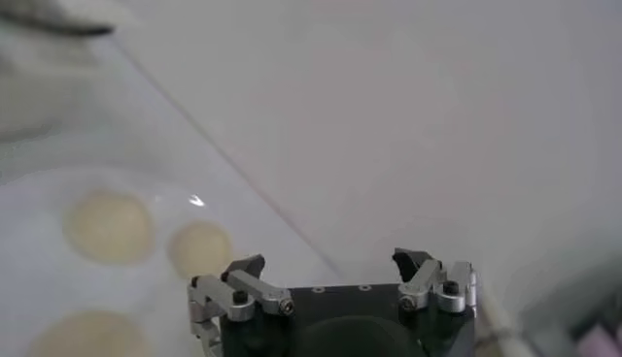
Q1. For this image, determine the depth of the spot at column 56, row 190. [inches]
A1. Close to 12.9in.

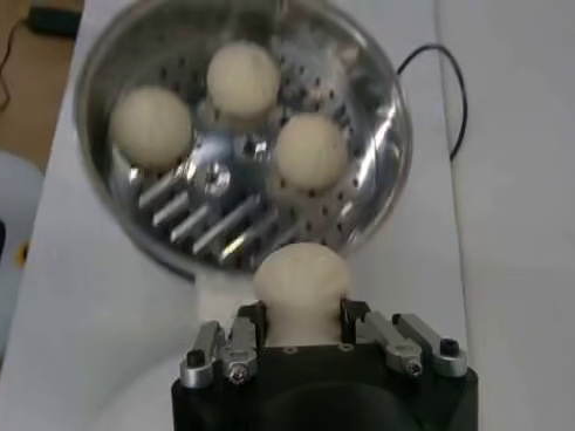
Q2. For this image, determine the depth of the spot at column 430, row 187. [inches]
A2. Close to 24.6in.

